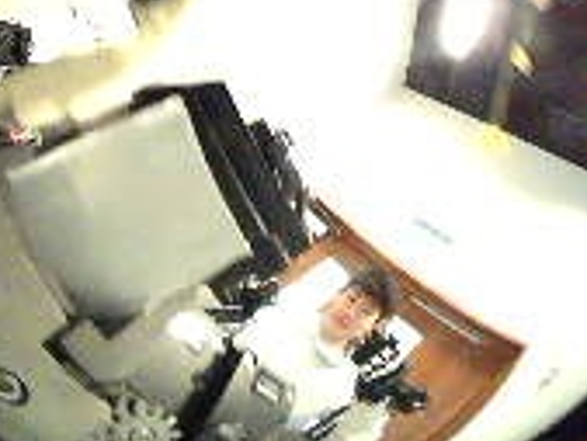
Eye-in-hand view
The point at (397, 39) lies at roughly 1.7 m from the camera.
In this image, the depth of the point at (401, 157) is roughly 1.8 m.
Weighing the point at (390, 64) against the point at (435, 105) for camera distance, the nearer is the point at (390, 64).
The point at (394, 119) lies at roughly 2.1 m from the camera.
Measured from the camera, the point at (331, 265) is 1.6 m away.
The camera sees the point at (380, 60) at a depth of 1.7 m.
